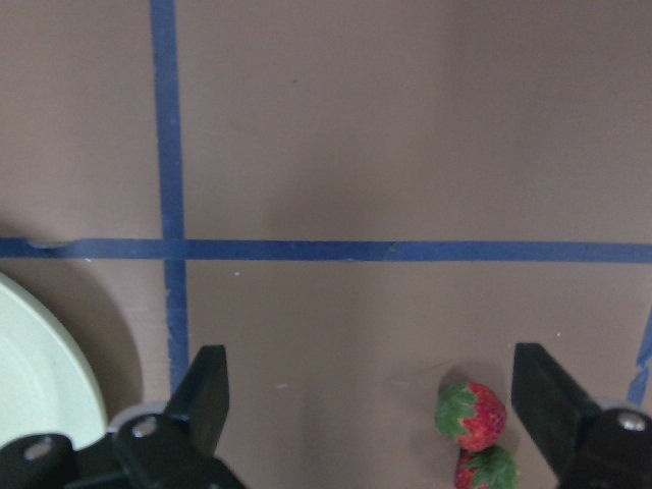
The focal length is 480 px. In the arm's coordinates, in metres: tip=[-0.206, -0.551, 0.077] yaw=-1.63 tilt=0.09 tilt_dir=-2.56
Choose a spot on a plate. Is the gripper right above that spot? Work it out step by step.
Plate: at (51, 394)
Going straight down, the gripper lands at: (353, 284)
Error right in the picture ≈ -0.142 m
Error up in the picture ≈ -0.047 m
Picture right, in the arm's axes = (cos(yaw), sin(yaw)) = (cos(-1.63), sin(-1.63)) = (-0.059, -0.998)
Picture up, in the arm's axes = (-sin(yaw), cos(yaw)) = (0.998, -0.059)
Move = error right · picture right + error up · picture up = -0.142 · (-0.059, -0.998) + (-0.047) · (0.998, -0.059) = (-0.039, 0.144) m
Goal = tip + move = (-0.206, -0.551) + (-0.039, 0.144) = (-0.245, -0.407) m
Length of the move = √((-0.039)² + 0.144²) = 0.149 m
Lined up (within 0.02 m)? 0.149 ≥ 0.02, so no
